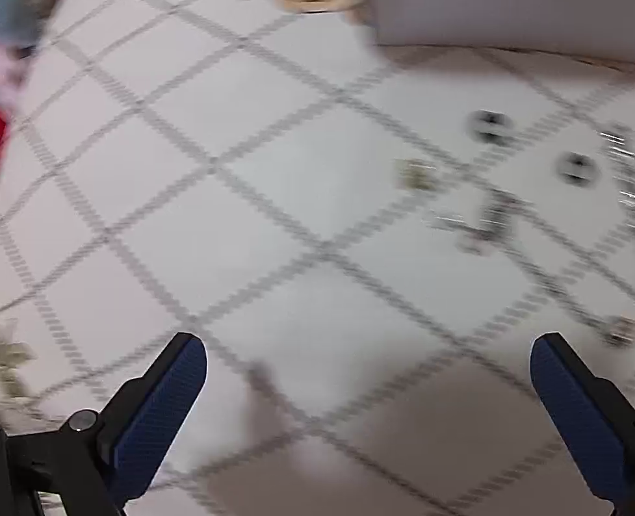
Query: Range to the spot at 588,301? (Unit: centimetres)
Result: 13.1 cm.
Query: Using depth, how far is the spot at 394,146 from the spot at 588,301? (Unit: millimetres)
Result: 102 mm.
